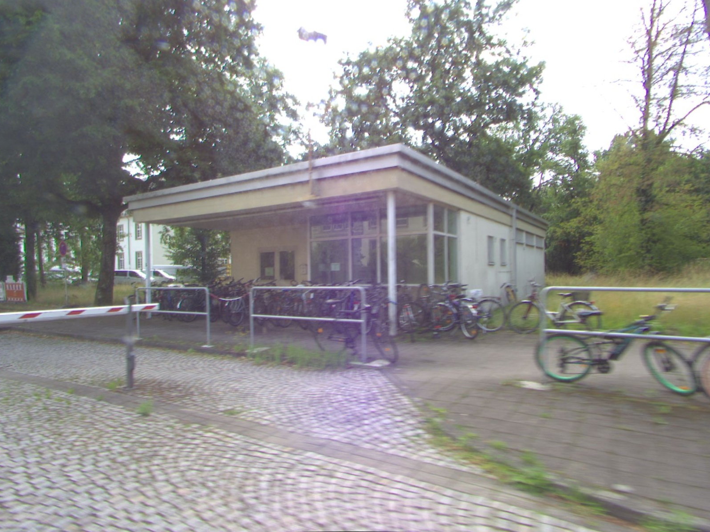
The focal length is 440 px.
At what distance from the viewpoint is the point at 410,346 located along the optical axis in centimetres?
815

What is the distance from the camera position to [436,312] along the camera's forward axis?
8543mm

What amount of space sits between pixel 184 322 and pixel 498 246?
1077 cm

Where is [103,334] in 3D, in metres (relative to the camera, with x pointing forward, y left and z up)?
(10.75, 6.29, -1.65)

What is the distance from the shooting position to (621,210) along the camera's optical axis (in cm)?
2198

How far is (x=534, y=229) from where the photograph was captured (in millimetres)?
20921

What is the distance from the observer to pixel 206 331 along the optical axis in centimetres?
1067

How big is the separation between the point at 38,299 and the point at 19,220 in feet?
29.6

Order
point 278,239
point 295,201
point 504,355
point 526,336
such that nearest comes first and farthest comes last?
point 504,355 → point 526,336 → point 295,201 → point 278,239

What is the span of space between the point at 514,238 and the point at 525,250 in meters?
2.72

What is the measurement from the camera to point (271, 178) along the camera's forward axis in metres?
10.7

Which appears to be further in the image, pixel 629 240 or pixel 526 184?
pixel 629 240

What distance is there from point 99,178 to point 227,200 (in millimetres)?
6891

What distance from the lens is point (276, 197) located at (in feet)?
35.2

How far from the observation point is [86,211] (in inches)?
684

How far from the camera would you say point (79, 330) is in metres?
11.7

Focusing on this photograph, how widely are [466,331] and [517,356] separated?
1.96 m

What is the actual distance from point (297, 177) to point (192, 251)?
3636cm

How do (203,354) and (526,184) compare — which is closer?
(203,354)

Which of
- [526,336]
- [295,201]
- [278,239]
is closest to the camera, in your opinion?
[526,336]

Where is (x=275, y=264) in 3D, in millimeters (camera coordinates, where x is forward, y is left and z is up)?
(16009, 2940, 48)

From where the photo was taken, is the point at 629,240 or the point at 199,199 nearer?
the point at 199,199

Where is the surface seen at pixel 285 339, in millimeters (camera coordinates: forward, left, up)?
(9278, 1480, -1507)
